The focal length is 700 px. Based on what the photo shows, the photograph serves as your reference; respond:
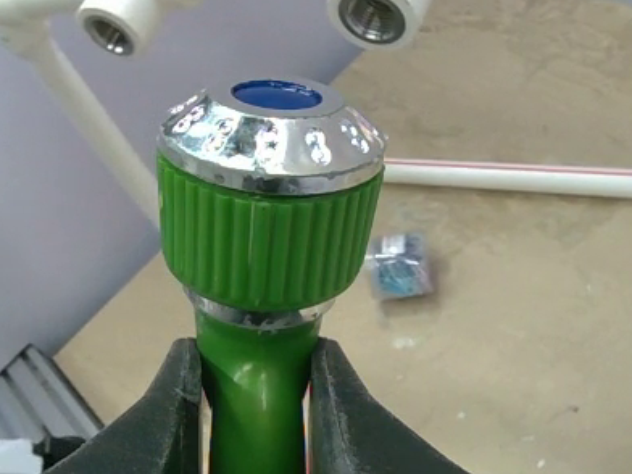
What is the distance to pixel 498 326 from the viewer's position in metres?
0.599

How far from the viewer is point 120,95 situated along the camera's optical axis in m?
0.737

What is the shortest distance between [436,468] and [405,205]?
0.641 m

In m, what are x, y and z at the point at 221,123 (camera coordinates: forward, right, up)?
(0.108, -0.015, 0.017)

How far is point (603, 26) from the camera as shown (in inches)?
30.33

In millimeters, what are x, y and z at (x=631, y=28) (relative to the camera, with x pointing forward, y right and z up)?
(754, 322, 213)

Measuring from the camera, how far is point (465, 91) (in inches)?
31.02

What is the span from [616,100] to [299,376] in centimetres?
66.4

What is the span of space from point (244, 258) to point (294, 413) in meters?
0.033

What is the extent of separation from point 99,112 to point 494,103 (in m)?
0.432

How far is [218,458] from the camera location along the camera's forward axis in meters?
0.123

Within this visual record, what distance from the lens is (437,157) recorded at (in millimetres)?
742

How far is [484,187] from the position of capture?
2.257ft

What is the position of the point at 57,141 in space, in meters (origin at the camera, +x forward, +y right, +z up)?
(0.707, -0.265, 0.098)

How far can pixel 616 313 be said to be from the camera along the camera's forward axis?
56.9cm

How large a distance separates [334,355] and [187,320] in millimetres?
616

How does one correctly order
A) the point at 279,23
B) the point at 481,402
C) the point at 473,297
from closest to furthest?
the point at 481,402 < the point at 473,297 < the point at 279,23

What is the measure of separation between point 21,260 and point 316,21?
1.477 feet

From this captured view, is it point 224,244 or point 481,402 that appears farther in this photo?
point 481,402

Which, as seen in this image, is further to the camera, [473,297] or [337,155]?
[473,297]

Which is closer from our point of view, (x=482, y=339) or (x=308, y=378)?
(x=308, y=378)

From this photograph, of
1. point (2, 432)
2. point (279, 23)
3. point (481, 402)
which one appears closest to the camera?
point (481, 402)

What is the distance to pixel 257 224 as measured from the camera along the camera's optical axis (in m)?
0.107
